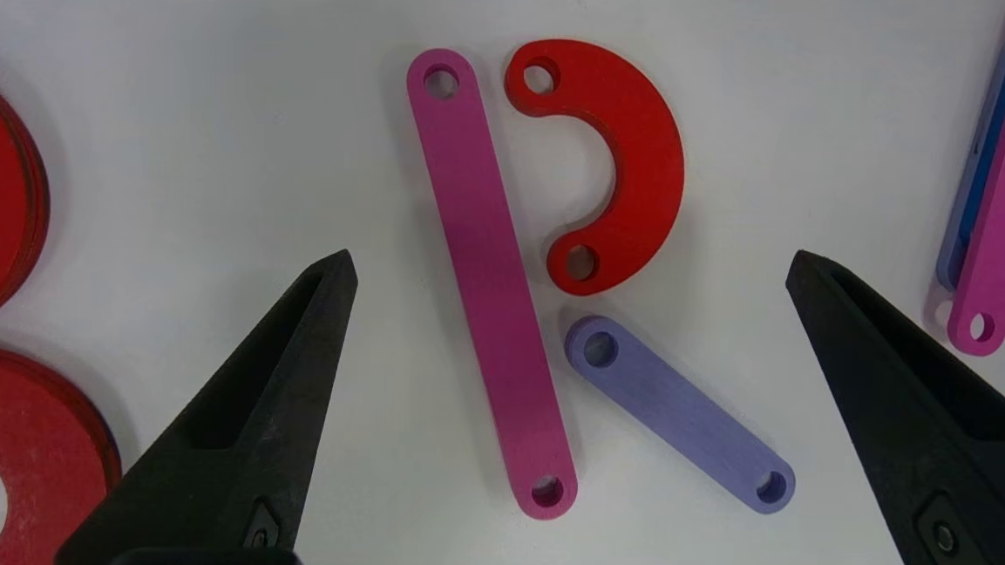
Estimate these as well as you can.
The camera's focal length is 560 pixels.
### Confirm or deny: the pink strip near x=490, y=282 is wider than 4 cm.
no

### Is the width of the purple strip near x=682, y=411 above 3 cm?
no

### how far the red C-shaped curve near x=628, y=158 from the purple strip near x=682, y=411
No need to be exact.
approximately 7 cm

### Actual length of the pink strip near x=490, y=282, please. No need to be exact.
approximately 13 cm

